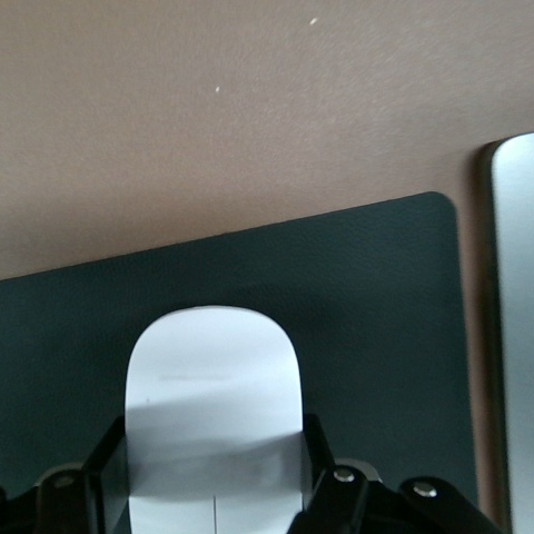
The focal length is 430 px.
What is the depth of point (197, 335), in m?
0.149
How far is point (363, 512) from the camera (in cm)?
10.2
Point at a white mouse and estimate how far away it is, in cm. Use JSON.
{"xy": [215, 411], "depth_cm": 14.8}
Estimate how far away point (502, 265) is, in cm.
16.9
